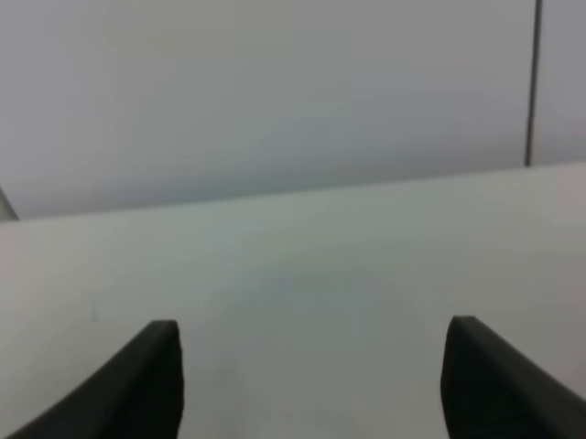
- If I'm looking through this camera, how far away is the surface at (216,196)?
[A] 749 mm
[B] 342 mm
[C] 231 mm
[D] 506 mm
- [D]
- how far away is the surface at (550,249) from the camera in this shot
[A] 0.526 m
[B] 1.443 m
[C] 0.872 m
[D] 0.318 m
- [D]
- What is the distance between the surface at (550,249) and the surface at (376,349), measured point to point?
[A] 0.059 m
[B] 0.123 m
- [B]
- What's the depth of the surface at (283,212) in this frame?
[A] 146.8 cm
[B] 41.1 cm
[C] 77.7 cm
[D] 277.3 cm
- [B]
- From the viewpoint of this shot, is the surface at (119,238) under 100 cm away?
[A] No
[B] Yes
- [B]
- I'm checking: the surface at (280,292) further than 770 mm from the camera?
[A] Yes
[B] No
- [B]
